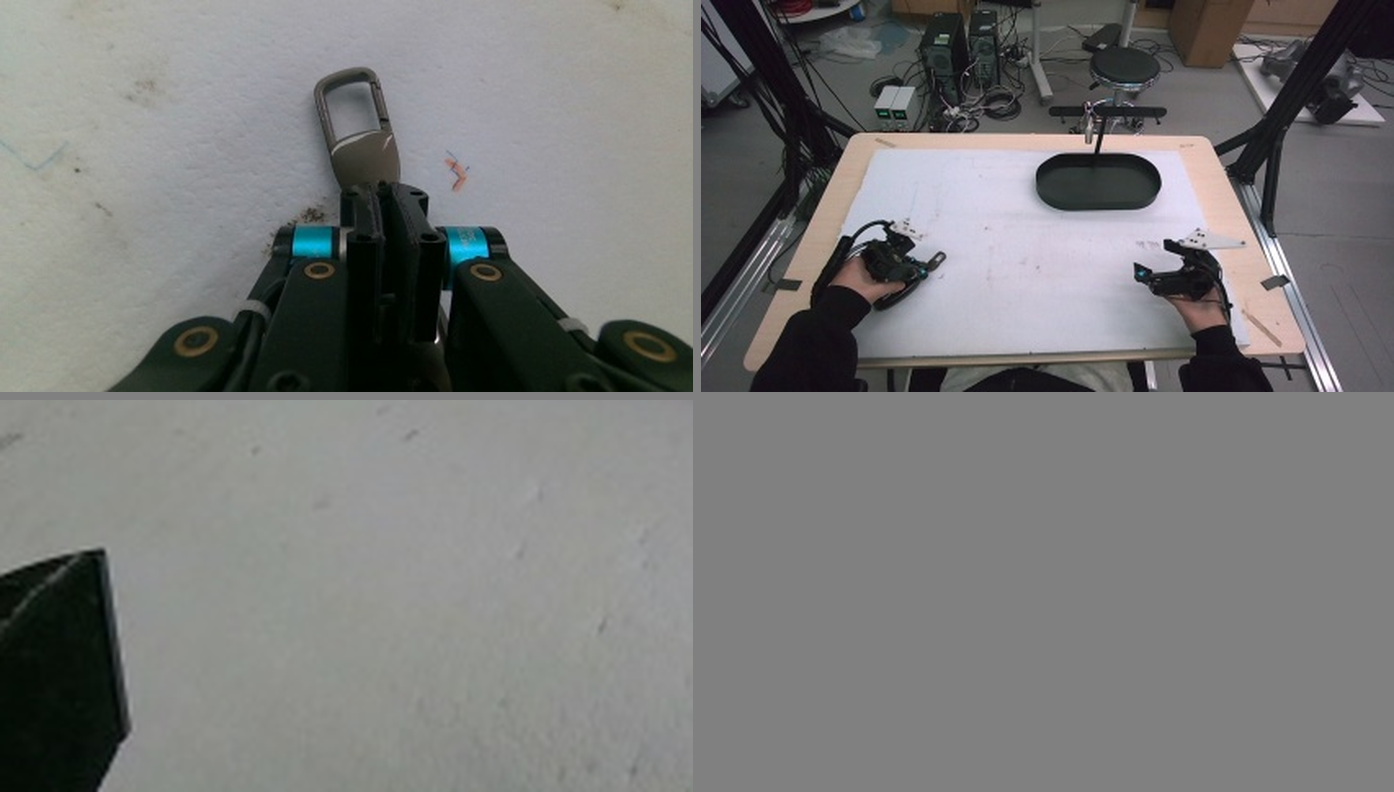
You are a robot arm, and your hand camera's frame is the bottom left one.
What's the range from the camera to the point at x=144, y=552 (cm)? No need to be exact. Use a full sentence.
Seen from the camera, the point at x=144, y=552 lies at a depth of 22 cm.
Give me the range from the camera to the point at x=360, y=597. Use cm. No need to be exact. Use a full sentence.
In camera coordinates, the point at x=360, y=597 has a depth of 19 cm.
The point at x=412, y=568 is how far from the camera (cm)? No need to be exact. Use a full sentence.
The point at x=412, y=568 is at a depth of 19 cm.
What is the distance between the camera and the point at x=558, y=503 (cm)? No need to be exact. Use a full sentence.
Seen from the camera, the point at x=558, y=503 lies at a depth of 20 cm.
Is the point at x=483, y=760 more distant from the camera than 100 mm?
Yes.
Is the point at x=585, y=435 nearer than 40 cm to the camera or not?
Yes.
